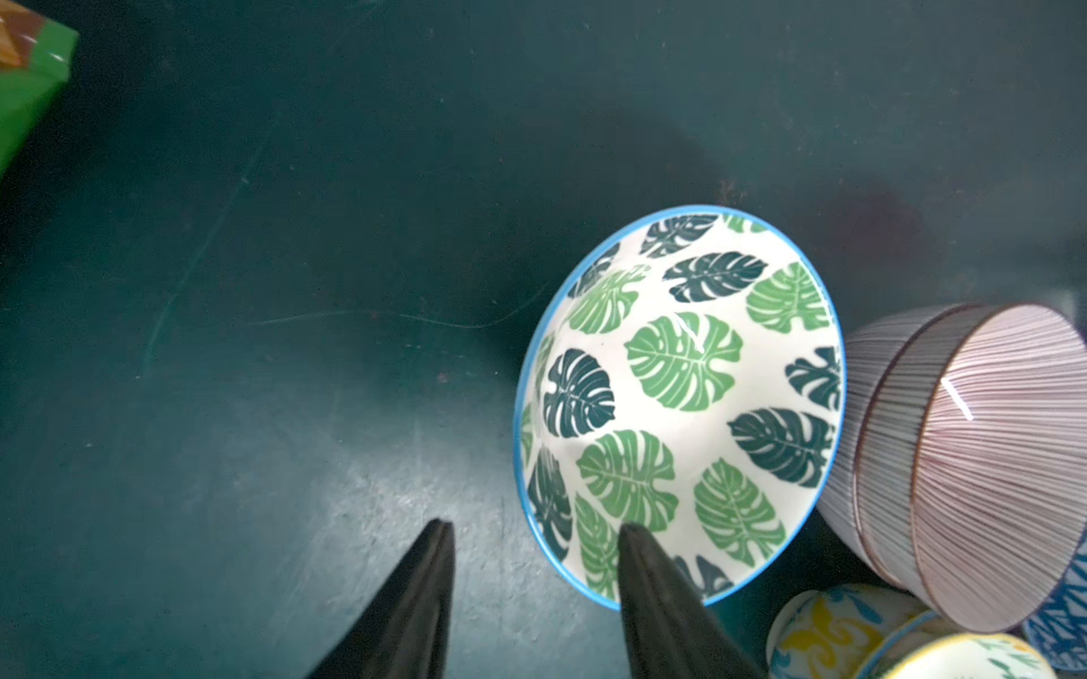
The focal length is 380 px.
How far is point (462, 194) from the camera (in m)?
0.15
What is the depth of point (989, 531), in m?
0.16
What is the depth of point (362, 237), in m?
0.14
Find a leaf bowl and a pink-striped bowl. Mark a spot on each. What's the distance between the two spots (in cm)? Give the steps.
Leaf bowl: pixel (681, 394), depth ≈ 16.7 cm
Pink-striped bowl: pixel (971, 454), depth ≈ 17.4 cm
Offset across the image ≈ 13.9 cm
Depth offset = 17.4 − 16.7 = 0.7 cm
Straight-line distance = √(offset across the image² + depth offset²) = √(13.9² + 0.7²) = 13.9 cm
